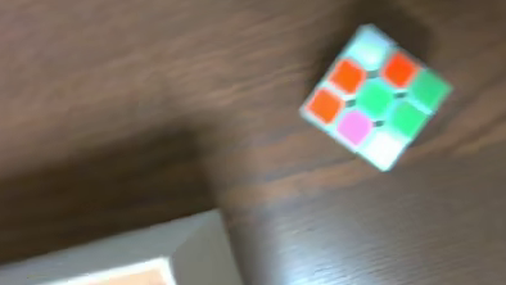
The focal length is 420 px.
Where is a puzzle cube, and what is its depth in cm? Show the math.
Pixel: (379, 94)
Endpoints: (342, 143), (408, 54)
Size in the image = √((408 − 342)² + (143 − 54)²) = 111 px
Actual size ≈ 5.6 cm
Depth = focal length × actual size / size in the image = 420 × 5.6 / 111 = 21.2 cm
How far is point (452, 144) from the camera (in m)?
0.274
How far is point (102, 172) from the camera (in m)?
0.279
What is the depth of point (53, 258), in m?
0.264
